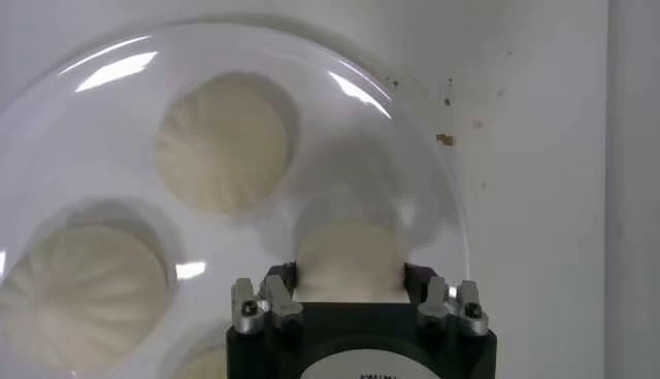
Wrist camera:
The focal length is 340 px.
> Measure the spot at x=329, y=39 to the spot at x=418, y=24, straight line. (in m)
The real-world distance between the spot at x=329, y=39 and the spot at x=418, y=24 is approximately 0.072m.
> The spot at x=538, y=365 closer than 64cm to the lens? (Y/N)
Y
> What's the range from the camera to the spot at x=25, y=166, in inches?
From the lens, the spot at x=25, y=166 is about 7.6in away.
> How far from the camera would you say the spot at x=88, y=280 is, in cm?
The camera is separated from the spot at x=88, y=280 by 17.8cm.
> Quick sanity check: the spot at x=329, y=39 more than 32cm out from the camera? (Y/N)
N
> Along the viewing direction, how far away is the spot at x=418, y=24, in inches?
The range from the camera to the spot at x=418, y=24 is 10.3in.
